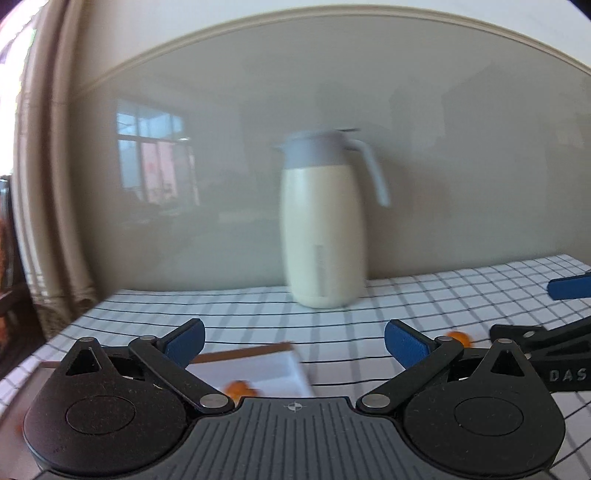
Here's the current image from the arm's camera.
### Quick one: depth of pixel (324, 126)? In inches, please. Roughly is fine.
18

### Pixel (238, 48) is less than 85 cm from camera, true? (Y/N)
Y

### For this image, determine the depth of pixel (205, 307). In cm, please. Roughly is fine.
47

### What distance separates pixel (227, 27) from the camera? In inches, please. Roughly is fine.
17

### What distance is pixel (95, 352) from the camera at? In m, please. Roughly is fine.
0.07

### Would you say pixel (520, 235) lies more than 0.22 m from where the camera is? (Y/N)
Y

